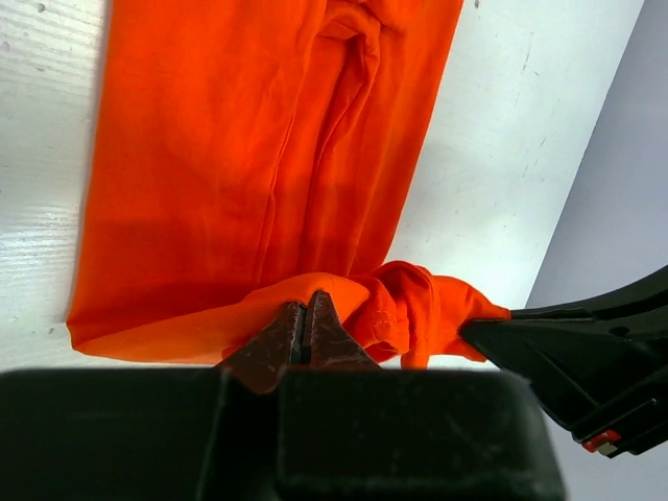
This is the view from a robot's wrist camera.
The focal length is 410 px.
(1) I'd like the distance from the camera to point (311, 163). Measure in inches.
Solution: 10.1 inches
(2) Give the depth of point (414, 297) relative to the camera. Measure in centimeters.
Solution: 22.1 centimeters
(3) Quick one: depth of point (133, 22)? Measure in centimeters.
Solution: 16.8 centimeters
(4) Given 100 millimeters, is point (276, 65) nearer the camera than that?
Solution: no
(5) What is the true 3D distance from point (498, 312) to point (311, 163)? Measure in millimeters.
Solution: 146 millimeters
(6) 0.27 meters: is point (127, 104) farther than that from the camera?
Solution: no
